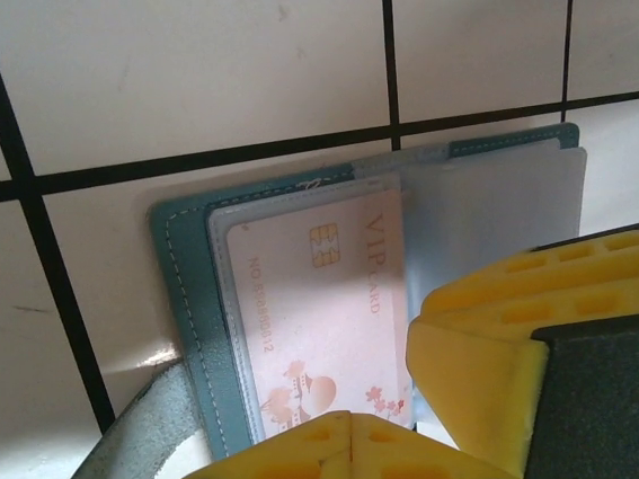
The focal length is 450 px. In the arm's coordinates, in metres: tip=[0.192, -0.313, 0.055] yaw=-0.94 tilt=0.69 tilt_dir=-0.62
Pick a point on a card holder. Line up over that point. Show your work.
Card holder: at (187, 293)
Going straight down, the gripper lands at: (269, 375)
Offset right in the picture ~ -0.018 m
Offset up in the picture ~ 0.025 m
Picture right, in the arm's axes = (cos(yaw), sin(yaw)) = (cos(-0.94), sin(-0.94)) = (0.590, -0.808)
Picture up, in the arm's axes = (-sin(yaw), cos(yaw)) = (0.808, 0.590)
Move = offset right * picture right + offset up * picture up = -0.018 * (0.590, -0.808) + 0.025 * (0.808, 0.590) = (0.010, 0.029) m
New position = tip + move = (0.192, -0.313) + (0.010, 0.029) = (0.202, -0.284) m
Distance to move = sqrt(0.010**2 + 0.029**2) = 0.031 m
Lined up before moving (within 0.02 m)? 0.031 >= 0.02, so no
